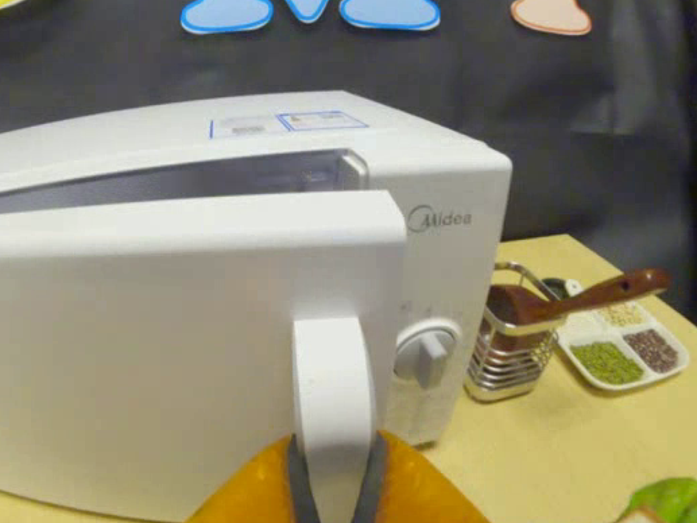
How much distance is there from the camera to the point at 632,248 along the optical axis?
0.742m

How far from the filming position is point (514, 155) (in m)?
0.626

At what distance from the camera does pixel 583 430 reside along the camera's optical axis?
13.39 inches

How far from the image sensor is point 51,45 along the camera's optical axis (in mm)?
387

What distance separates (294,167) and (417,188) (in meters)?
0.056

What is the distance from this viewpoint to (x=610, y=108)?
0.612 metres

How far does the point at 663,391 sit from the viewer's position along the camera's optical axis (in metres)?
0.370

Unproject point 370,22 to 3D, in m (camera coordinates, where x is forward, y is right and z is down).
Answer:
(0.505, 0.033, -0.370)

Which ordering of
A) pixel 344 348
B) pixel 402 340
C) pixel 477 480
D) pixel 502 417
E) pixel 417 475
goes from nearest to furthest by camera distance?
1. pixel 417 475
2. pixel 344 348
3. pixel 402 340
4. pixel 477 480
5. pixel 502 417

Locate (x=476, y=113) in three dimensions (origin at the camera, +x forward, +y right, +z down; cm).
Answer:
(59.3, 19.4, -25.0)

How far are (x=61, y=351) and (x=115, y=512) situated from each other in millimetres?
184

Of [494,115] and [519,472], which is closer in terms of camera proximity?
[519,472]

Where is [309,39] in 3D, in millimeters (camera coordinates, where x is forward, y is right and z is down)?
(501, -49, -334)

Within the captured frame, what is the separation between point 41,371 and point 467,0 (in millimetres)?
686

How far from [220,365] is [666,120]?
89.4 cm

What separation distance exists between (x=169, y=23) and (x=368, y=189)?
1.538 ft

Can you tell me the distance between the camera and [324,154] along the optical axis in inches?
7.43

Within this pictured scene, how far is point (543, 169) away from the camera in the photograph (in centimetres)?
64.3

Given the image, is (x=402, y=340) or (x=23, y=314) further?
(x=402, y=340)

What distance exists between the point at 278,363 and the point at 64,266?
0.274ft

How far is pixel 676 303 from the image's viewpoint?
769mm

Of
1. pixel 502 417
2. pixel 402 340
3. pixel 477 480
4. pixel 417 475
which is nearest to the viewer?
pixel 417 475

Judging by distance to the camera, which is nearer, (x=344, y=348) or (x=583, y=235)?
(x=344, y=348)
